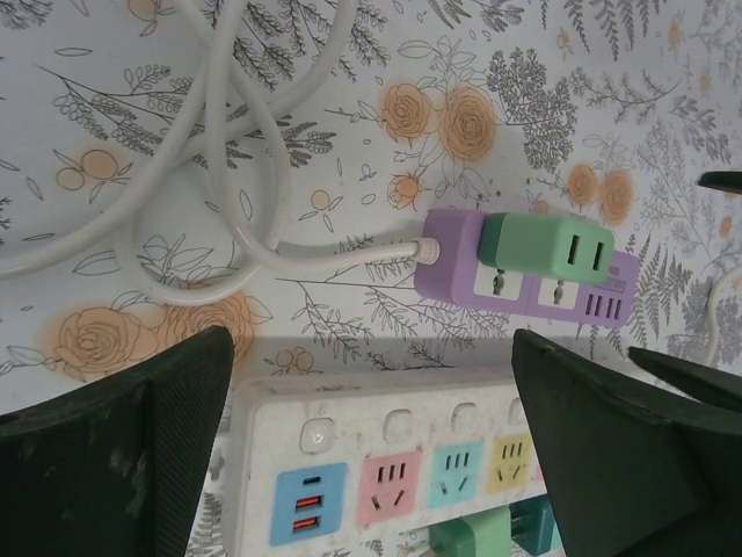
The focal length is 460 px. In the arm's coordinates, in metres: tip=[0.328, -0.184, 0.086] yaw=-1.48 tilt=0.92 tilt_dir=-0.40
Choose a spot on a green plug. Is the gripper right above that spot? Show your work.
Green plug: at (562, 248)
Going straight down, the gripper lands at: (287, 307)
Gap right in the image ≈ 0.090 m
Gap up in the image ≈ 0.028 m
Image right, in the arm's axes = (cos(yaw), sin(yaw)) = (cos(-1.48), sin(-1.48)) = (0.091, -0.996)
Image up, in the arm's axes = (-sin(yaw), cos(yaw)) = (0.996, 0.091)
Move = gap right × image right + gap up × image up = 0.090 × (0.091, -0.996) + 0.028 × (0.996, 0.091) = (0.036, -0.087) m
Target = tip + move = (0.328, -0.184) + (0.036, -0.087) = (0.364, -0.271) m
Distance to move = √(0.036² + (-0.087)²) = 0.094 m
Lined up (within 0.02 m)? 0.094 ≥ 0.02, so no
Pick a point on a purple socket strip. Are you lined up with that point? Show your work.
Purple socket strip: at (457, 279)
Going straight down, the gripper lands at: (287, 307)
Gap right in the image ≈ 0.074 m
Gap up in the image ≈ 0.012 m
Image right, in the arm's axes = (cos(yaw), sin(yaw)) = (cos(-1.48), sin(-1.48)) = (0.091, -0.996)
Image up, in the arm's axes = (-sin(yaw), cos(yaw)) = (0.996, 0.091)
Move = gap right × image right + gap up × image up = 0.074 × (0.091, -0.996) + 0.012 × (0.996, 0.091) = (0.019, -0.073) m
Target = tip + move = (0.328, -0.184) + (0.019, -0.073) = (0.347, -0.257) m
Distance to move = √(0.019² + (-0.073)²) = 0.075 m
Lined up (within 0.02 m)? 0.075 ≥ 0.02, so no
